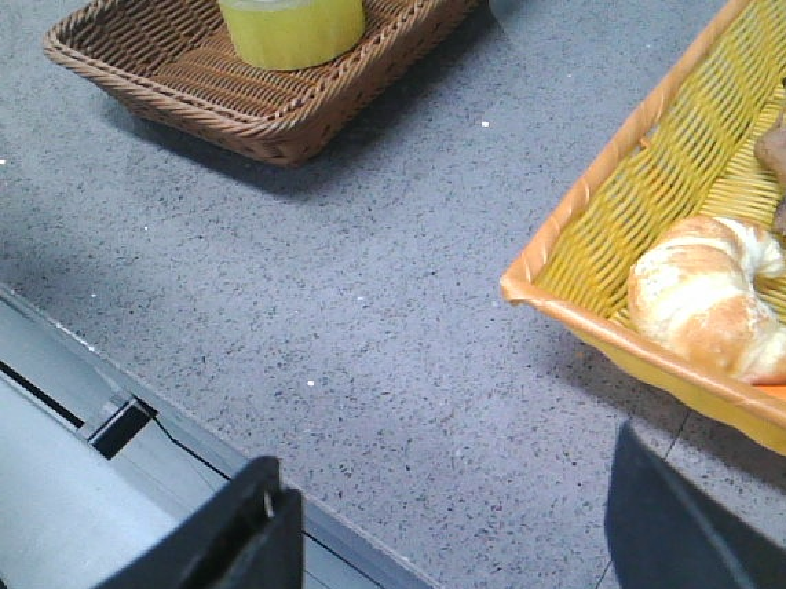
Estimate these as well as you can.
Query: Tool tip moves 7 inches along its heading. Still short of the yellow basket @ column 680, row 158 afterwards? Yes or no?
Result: yes
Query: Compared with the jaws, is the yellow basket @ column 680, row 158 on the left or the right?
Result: right
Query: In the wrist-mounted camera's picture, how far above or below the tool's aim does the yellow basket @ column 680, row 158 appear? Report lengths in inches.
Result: up by 0.6
